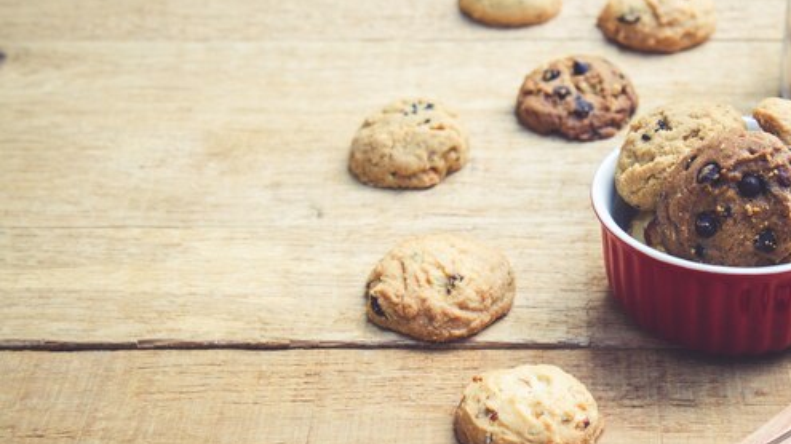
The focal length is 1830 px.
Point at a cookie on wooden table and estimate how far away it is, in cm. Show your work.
Pixel: (440, 288)
Edges: (366, 294), (513, 281)
Span in pixels = √((513 - 366)² + (294 - 281)²) = 148 px
Physical span ≈ 4.8 cm
Depth = focal length · physical span / span in pixels = 1830 · 4.8 / 148 = 59.4 cm
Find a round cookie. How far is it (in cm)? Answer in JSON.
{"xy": [740, 202], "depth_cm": 53.5}
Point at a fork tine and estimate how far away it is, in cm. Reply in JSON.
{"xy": [766, 435], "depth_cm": 54.1}
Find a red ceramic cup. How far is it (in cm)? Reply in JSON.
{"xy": [729, 288], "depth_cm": 55.4}
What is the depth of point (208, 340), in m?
0.60
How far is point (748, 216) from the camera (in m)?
0.54
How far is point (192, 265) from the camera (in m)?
0.64
